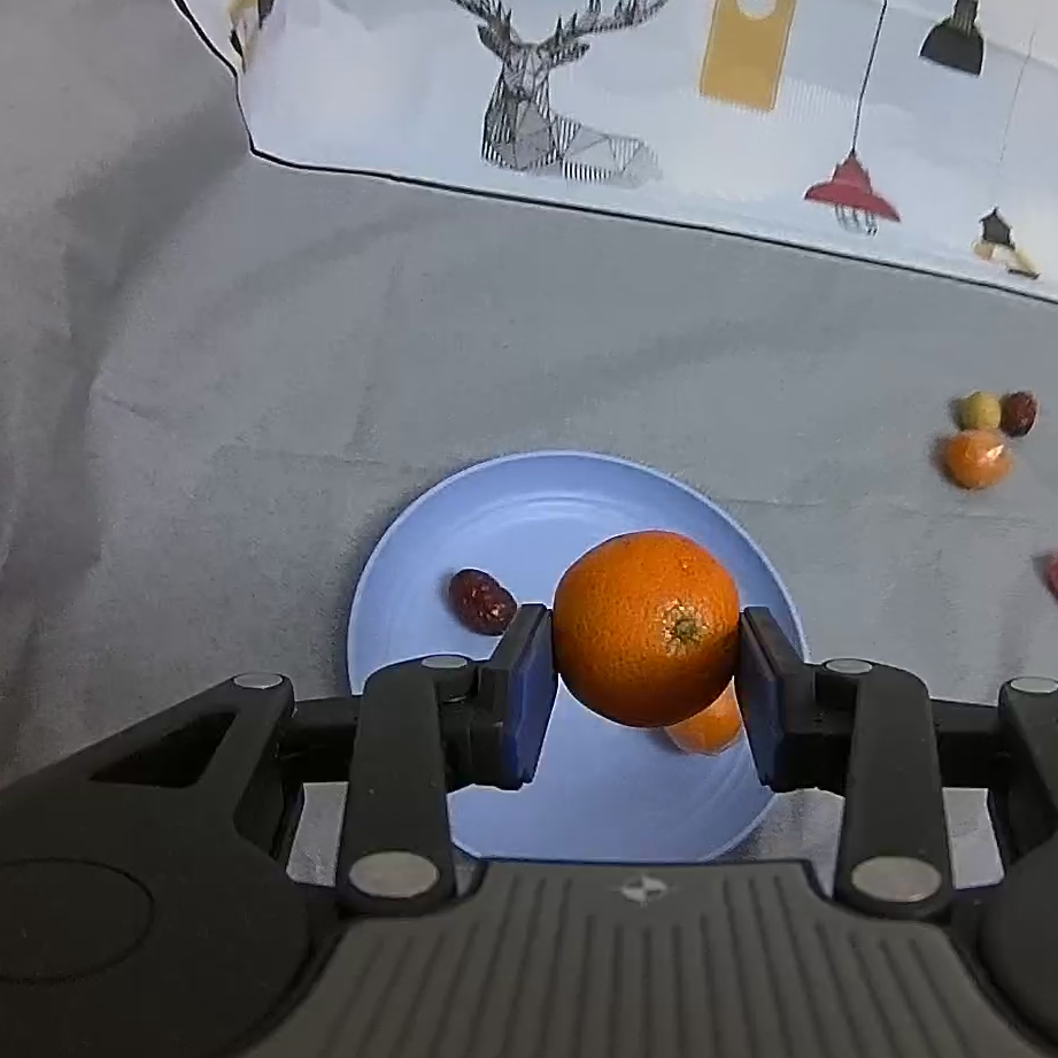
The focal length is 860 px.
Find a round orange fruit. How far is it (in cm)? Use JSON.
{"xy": [647, 608], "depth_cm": 13.9}
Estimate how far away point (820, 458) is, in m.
0.475
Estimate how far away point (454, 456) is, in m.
0.410
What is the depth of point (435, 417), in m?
0.421
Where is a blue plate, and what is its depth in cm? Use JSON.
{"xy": [608, 795], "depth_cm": 32.9}
